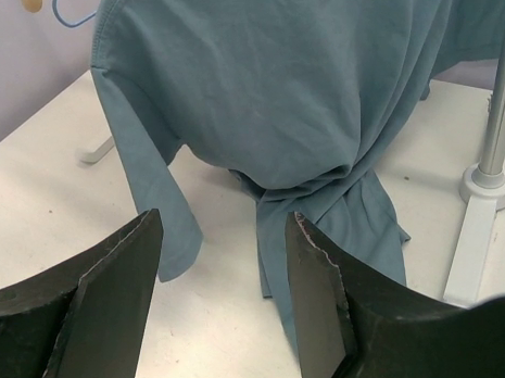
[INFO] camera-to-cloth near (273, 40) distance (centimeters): 40
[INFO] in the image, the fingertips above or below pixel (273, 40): below
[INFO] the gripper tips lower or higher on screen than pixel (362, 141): lower
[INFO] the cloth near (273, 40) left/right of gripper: right
